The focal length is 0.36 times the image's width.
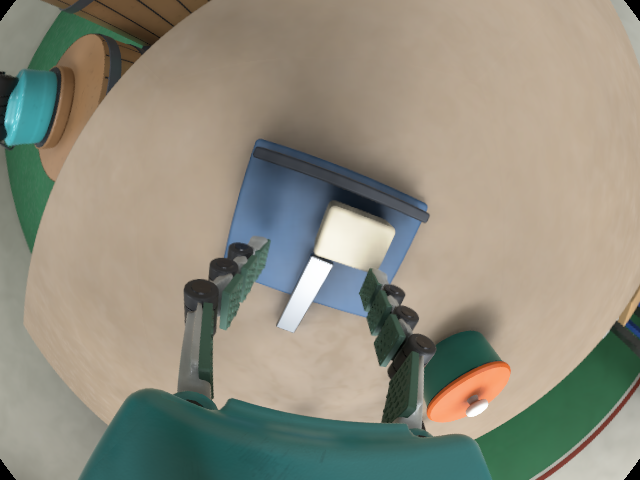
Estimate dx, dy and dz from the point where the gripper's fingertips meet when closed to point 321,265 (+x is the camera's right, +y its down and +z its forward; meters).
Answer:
(0.004, -0.005, 0.035)

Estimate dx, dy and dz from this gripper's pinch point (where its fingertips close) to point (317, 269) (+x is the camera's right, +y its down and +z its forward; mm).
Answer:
(1, -1, 36)

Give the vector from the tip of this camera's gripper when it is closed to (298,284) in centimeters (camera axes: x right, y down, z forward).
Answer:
(-1.5, 1.2, 4.4)

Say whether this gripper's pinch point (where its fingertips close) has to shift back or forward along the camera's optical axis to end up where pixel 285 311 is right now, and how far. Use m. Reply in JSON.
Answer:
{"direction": "forward", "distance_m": 0.058}

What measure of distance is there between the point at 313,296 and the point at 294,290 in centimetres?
1.7

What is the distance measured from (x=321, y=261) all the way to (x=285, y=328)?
0.085 meters

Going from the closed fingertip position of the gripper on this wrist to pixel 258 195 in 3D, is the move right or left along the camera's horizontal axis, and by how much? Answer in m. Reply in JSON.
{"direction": "left", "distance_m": 0.046}

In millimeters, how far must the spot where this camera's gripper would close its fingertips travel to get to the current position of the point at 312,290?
49

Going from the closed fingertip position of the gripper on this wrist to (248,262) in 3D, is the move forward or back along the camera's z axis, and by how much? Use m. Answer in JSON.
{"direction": "back", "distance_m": 0.030}

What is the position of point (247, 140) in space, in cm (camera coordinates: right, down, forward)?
(-5.9, -8.1, 17.2)

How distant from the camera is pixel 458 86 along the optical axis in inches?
5.91

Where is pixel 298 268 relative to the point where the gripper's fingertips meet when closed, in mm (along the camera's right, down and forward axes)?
(-16, -1, 48)

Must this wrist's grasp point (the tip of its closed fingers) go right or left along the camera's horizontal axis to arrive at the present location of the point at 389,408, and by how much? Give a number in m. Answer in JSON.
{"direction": "right", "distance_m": 0.030}

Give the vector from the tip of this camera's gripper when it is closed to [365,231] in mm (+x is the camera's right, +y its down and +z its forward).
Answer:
(33, -30, 8)

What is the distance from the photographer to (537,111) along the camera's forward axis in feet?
0.482

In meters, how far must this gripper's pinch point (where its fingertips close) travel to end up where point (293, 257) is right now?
0.050

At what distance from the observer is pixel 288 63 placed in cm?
15.1

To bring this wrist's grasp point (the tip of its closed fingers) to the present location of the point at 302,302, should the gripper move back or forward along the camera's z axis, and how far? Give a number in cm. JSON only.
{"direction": "forward", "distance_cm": 5.2}

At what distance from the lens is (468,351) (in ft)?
0.651

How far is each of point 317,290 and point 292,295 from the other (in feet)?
0.075
